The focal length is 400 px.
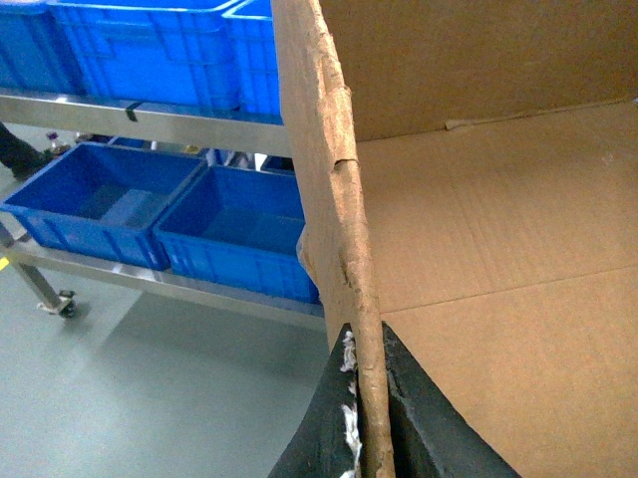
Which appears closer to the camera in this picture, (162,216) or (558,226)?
(558,226)

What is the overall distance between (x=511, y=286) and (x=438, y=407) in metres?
0.243

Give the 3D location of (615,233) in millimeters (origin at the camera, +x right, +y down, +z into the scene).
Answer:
(219, -11, 305)

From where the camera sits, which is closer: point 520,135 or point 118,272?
point 520,135

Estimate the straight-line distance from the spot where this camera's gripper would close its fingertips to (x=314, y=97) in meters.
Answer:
0.068

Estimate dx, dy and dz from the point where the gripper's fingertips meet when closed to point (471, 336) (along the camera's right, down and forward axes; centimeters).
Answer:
(8.6, 3.6, 16.7)

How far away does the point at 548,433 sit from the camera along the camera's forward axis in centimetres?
24.1

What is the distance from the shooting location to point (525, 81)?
315 mm

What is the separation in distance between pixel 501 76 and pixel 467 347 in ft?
0.675

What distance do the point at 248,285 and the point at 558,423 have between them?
888 mm

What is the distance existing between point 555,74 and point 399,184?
0.489 feet

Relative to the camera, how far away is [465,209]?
31.5 centimetres

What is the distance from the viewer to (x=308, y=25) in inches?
4.78

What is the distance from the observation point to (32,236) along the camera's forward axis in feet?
3.914

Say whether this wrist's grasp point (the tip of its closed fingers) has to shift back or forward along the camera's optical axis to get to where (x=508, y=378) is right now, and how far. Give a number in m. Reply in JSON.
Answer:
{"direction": "forward", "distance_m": 0.155}

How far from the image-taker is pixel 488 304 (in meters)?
0.279

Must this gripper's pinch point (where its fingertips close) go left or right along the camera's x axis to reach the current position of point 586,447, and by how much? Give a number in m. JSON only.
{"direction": "right", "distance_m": 0.145}

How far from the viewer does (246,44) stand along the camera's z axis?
0.629 m

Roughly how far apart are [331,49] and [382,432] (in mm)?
96

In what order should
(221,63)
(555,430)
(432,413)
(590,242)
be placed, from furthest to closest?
1. (221,63)
2. (590,242)
3. (555,430)
4. (432,413)

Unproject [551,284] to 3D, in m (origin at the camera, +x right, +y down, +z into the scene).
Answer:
(0.159, 0.026, 0.285)

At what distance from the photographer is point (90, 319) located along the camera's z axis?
150.7cm

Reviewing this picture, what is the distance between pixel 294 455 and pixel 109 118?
2.763 ft

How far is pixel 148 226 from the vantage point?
3.372 feet

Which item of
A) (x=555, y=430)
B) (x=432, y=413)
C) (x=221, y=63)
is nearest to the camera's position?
(x=432, y=413)

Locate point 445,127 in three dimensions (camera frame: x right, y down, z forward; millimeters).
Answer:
(101, -105, 349)
